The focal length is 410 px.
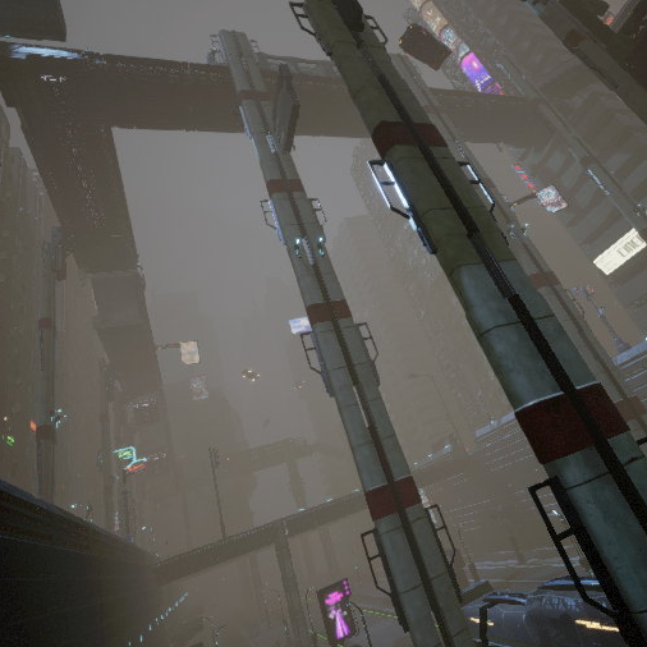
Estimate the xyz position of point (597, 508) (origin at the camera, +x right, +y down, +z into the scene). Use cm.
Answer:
(503, 335, 735)

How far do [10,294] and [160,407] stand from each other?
35.8 m

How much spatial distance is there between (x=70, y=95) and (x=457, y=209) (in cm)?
3144

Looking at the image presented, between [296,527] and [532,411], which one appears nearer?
[532,411]

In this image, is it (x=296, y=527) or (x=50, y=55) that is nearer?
(x=50, y=55)

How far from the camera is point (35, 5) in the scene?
24.5 meters

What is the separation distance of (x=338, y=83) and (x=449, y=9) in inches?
1685

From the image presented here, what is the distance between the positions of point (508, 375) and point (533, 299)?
230 cm

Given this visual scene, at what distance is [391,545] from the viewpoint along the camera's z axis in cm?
1620

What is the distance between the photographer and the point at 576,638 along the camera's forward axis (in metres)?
14.1

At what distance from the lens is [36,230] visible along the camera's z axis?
5516cm

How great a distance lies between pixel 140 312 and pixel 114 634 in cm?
3586

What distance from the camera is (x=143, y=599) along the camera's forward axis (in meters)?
33.9

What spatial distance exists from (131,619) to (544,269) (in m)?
34.5

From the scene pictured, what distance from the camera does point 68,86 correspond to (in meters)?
28.9

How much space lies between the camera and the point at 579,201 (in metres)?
46.2

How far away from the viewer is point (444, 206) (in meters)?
10.6

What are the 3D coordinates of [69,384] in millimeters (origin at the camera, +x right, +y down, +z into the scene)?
(-41623, 9719, 71699)

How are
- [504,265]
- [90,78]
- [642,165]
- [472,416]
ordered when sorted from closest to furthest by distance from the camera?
[504,265]
[90,78]
[642,165]
[472,416]

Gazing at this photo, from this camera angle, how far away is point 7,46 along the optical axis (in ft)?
87.2

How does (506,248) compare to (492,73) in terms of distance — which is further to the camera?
(492,73)

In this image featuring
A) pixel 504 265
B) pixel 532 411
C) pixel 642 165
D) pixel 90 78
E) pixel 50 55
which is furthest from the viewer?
pixel 642 165

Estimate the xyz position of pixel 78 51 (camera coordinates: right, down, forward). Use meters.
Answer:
(-16.55, -18.58, 28.01)
